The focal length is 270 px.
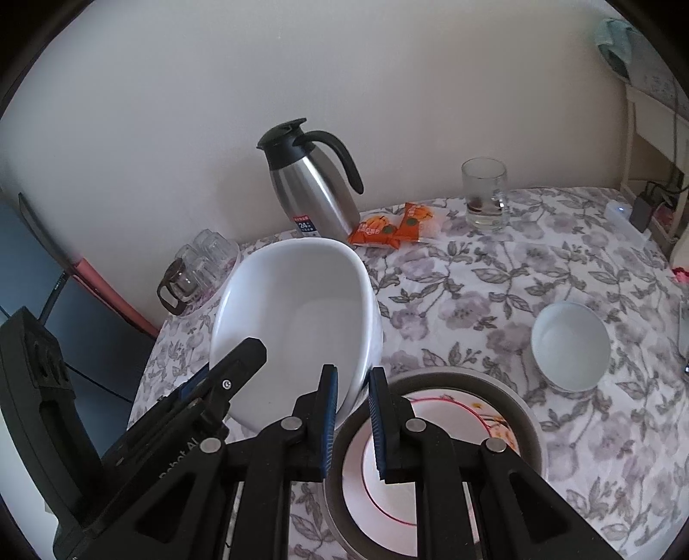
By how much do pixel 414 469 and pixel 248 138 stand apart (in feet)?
2.102

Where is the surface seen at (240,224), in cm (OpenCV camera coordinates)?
(-30.8, -22.6, 68.5)

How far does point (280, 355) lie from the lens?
0.603ft

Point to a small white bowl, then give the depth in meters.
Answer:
(570, 344), 0.243 meters

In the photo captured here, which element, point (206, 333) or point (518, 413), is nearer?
point (518, 413)

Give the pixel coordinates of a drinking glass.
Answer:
(484, 194)

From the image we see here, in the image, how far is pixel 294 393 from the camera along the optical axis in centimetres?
16.6

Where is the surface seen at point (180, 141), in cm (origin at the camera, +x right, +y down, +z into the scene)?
(-43.1, -41.3, 47.7)

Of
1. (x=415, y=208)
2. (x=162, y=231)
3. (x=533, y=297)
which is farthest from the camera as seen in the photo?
(x=162, y=231)

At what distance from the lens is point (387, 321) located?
39.6 cm

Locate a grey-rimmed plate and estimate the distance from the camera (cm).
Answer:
(516, 405), 20.7 cm

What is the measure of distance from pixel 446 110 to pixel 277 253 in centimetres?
47.0

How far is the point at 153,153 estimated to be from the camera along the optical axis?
1.626 ft

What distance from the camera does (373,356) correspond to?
0.117 meters

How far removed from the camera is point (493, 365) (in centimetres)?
29.5

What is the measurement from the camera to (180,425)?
7.2 centimetres

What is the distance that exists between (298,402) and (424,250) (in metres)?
0.398

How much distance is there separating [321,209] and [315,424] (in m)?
0.418

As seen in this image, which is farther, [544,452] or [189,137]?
[189,137]

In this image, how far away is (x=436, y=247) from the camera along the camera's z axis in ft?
1.419
